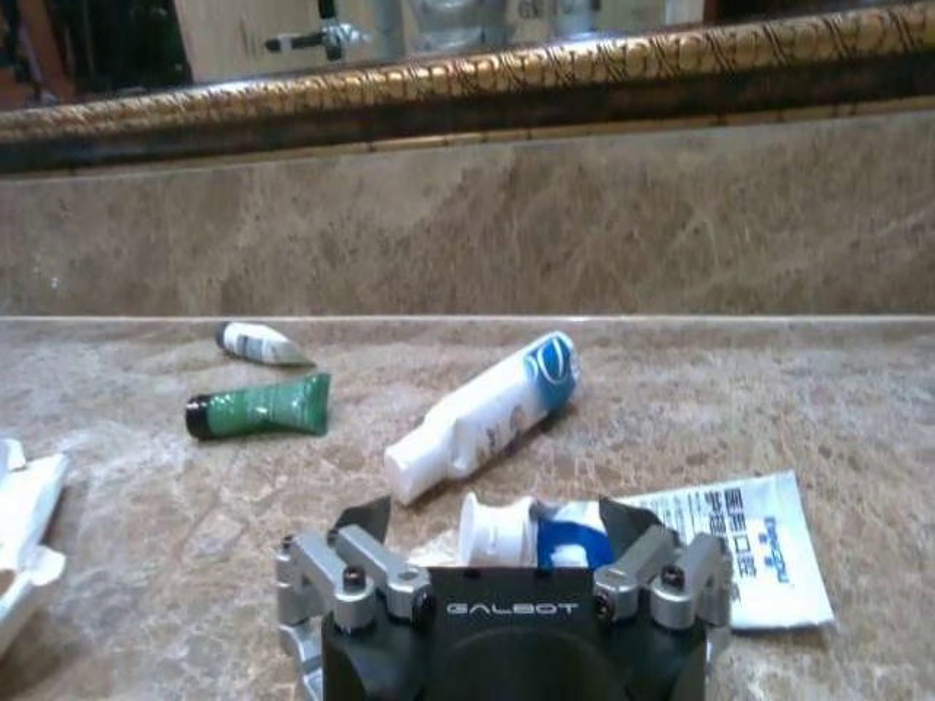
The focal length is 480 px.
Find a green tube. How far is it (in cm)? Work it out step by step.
Location: (260, 411)
Opposite edges: (184, 410), (327, 403)
Apparent span = √((327 - 184)² + (410 - 403)²) = 143 px
Physical span ≈ 10.1 cm
Depth = focal length × physical span / apparent span = 480 × 10.1 / 143 = 33.9 cm
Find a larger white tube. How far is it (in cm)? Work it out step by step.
Location: (484, 416)
Opposite edges: (388, 484), (575, 351)
Apparent span = √((575 - 388)² + (484 - 351)²) = 229 px
Physical span ≈ 14.0 cm
Depth = focal length × physical span / apparent span = 480 × 14.0 / 229 = 29.3 cm
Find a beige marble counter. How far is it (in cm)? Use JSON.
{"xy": [878, 424], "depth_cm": 29.8}
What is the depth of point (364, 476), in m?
0.303
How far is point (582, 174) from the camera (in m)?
0.411
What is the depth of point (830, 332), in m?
0.384
